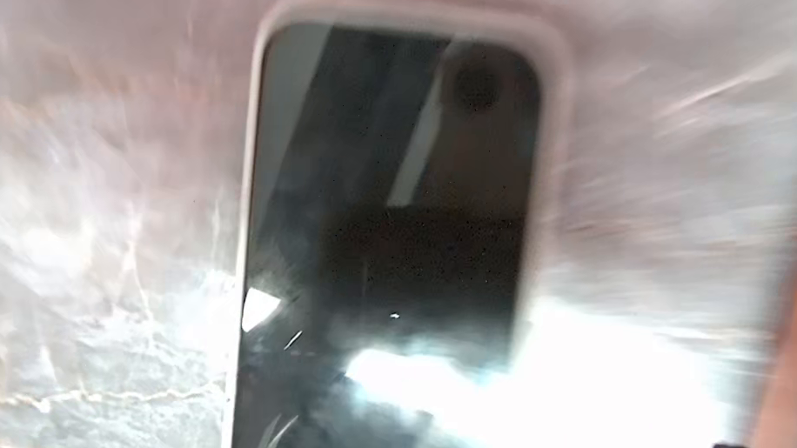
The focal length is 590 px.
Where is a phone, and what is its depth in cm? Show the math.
Location: (398, 119)
Opposite edges: (241, 305), (519, 331)
Size in pixels = sqrt((519 - 241)^2 + (331 - 305)^2) = 279 px
Real size: about 7.4 cm
Distance from the camera = focal length * real size / size in pixels = 590 * 7.4 / 279 = 15.6 cm
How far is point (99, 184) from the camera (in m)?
0.159
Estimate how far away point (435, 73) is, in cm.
14.8
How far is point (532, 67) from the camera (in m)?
0.147
